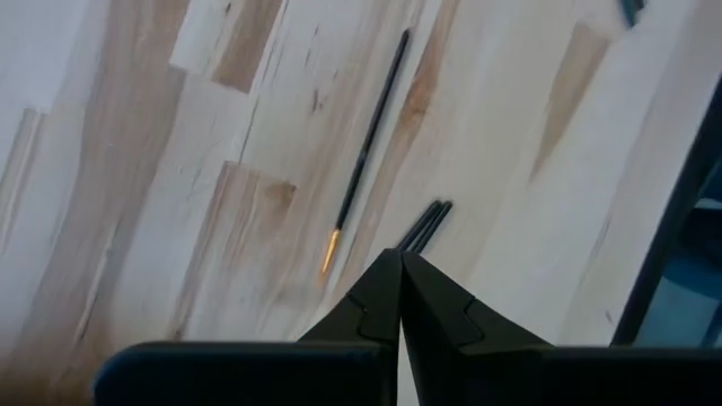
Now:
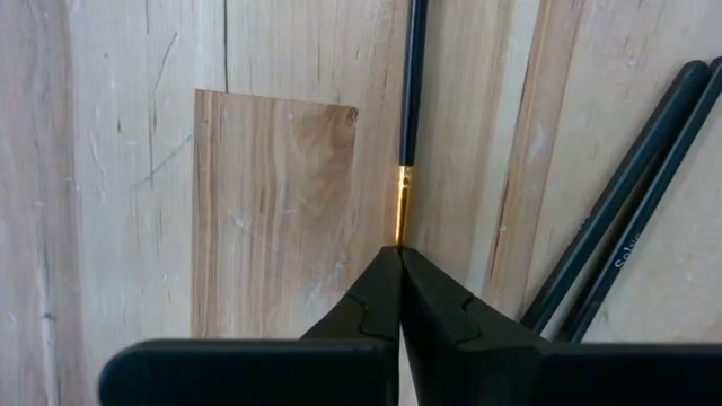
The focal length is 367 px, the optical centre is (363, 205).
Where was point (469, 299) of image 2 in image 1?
on the gripper
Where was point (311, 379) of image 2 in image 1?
on the gripper
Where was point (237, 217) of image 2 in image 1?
[227, 222]
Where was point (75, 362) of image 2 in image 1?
[113, 283]
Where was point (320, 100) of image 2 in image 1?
[281, 178]
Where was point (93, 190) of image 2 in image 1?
[158, 194]
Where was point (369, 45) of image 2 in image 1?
[307, 160]
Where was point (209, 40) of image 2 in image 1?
[237, 141]
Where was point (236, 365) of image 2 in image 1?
on the gripper
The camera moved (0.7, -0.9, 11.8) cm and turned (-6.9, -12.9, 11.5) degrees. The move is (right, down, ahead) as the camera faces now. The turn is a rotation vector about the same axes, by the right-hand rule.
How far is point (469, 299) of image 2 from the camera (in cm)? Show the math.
Same point in image 1: it moves with the camera, so can't triangulate
Depth ≈ 7.2 cm
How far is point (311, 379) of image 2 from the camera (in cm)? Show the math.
Same point in image 1: it moves with the camera, so can't triangulate
Depth ≈ 3.5 cm
